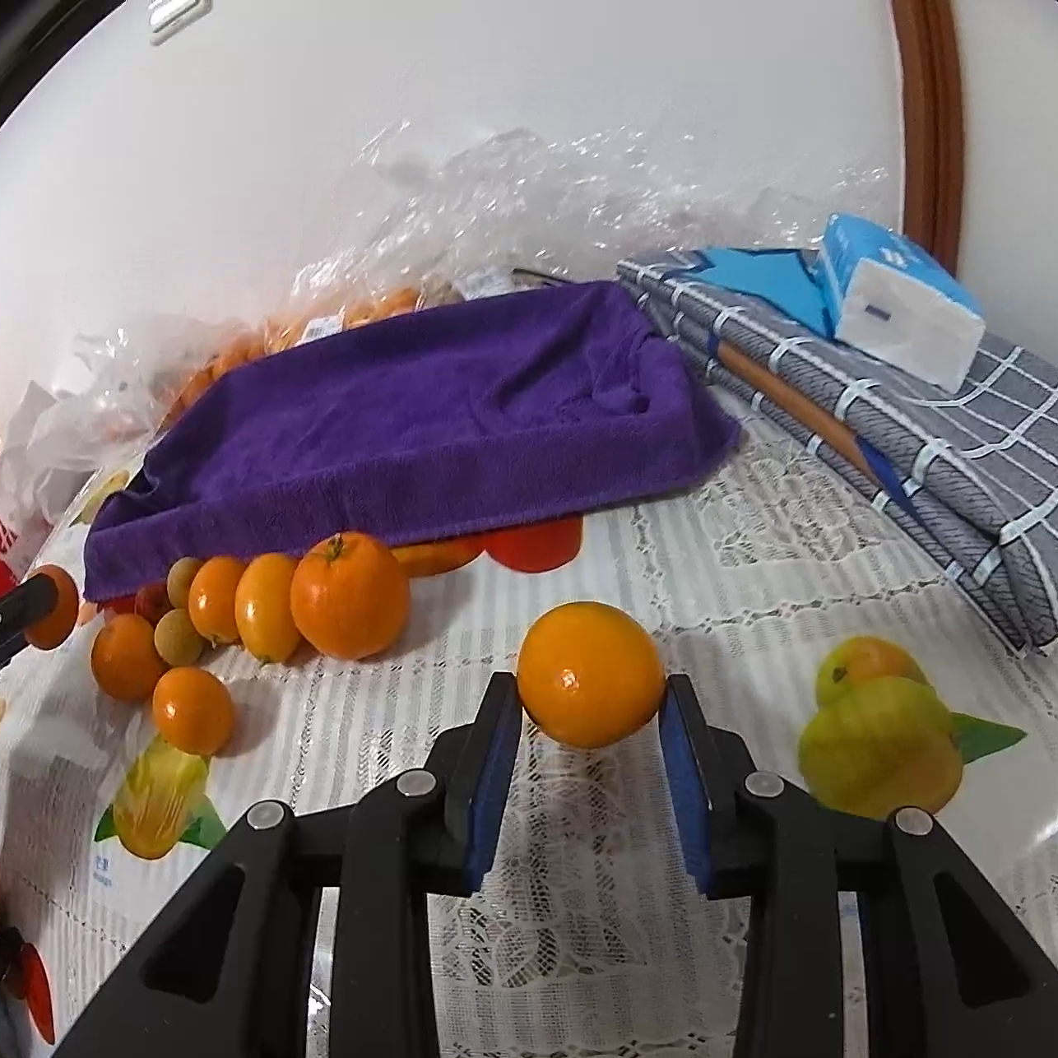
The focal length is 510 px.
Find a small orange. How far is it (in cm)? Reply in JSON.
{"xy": [591, 677], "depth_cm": 10.2}
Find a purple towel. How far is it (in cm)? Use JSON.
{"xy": [531, 406], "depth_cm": 25.2}
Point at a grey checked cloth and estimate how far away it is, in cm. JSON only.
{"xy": [1021, 477], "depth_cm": 16.3}
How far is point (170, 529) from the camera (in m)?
0.181
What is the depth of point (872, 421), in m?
0.168
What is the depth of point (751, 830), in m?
0.070
